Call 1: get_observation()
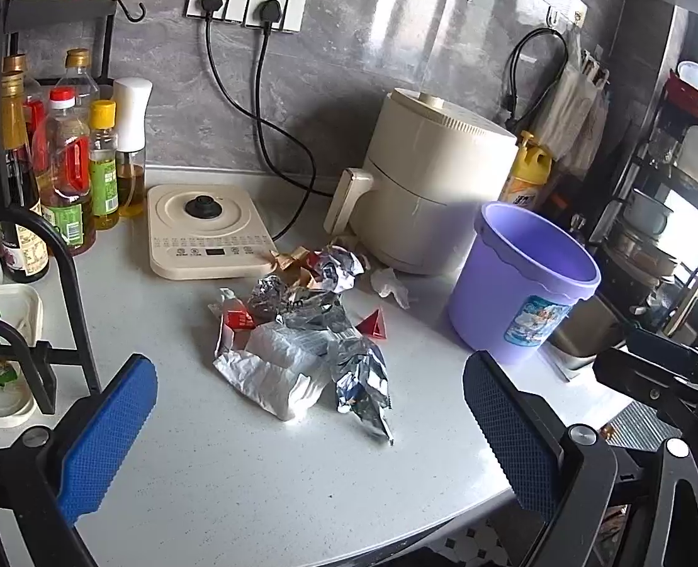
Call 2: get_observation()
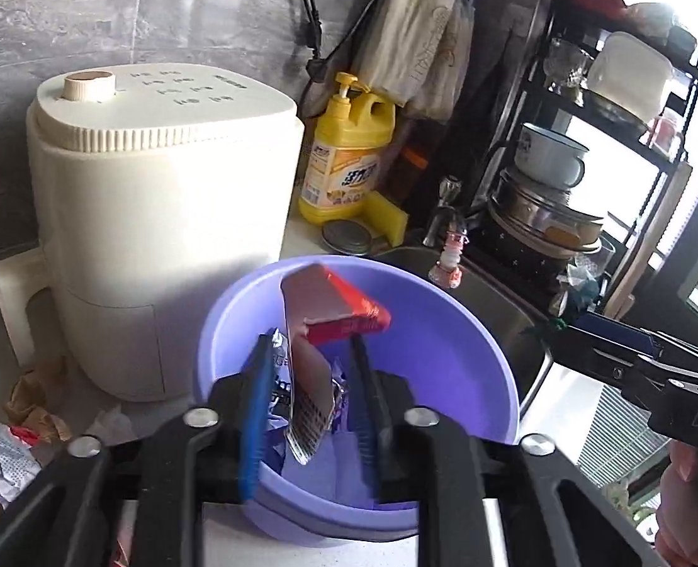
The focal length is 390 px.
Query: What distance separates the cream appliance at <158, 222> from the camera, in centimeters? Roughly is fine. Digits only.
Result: 20
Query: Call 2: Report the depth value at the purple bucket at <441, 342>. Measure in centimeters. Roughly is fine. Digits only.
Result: 28
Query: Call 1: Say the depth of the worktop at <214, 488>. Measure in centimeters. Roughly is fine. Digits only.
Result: 27
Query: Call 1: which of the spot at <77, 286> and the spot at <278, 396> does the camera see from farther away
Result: spot at <278, 396>
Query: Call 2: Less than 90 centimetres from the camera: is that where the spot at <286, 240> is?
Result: Yes.
